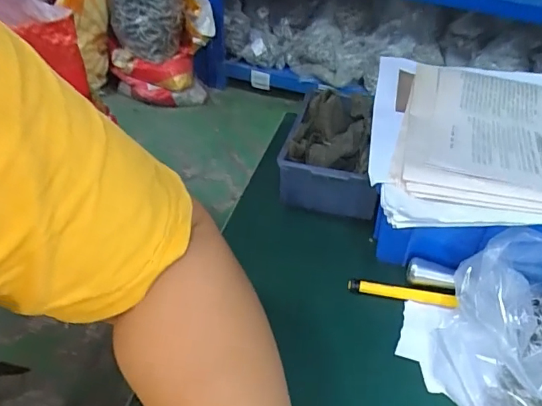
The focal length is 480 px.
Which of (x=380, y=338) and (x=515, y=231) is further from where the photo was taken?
(x=380, y=338)

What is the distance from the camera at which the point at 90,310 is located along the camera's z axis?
10.20 inches

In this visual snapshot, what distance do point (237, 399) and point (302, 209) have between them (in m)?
0.243

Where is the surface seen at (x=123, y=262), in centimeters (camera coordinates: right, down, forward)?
(-6.6, 2.7, 23.6)

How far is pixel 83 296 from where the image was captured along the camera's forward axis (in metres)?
0.243

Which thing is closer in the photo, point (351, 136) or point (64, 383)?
point (351, 136)

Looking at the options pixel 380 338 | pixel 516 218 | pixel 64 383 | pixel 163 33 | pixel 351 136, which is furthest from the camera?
pixel 163 33

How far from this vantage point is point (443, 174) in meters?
0.312

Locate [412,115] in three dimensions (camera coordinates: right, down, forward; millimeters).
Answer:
(124, -76, 397)

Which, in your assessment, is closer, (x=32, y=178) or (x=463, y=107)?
(x=32, y=178)

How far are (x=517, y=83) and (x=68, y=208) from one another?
0.382m

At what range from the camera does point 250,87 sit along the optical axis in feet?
8.386

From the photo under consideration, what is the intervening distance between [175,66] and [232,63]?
0.940ft

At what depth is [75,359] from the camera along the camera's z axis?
1069 millimetres

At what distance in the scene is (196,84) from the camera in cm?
250.5

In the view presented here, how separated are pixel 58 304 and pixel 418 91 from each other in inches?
12.70

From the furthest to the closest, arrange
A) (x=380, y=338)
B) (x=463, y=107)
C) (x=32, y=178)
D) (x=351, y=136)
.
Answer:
(x=351, y=136)
(x=463, y=107)
(x=380, y=338)
(x=32, y=178)

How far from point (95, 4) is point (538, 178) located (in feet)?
8.098

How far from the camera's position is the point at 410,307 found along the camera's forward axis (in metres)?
0.360

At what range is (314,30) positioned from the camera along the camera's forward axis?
233.6 cm

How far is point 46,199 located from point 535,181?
0.943 feet

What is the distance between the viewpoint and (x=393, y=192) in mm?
319

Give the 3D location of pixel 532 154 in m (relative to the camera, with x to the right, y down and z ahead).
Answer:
(0.197, -0.037, 0.329)
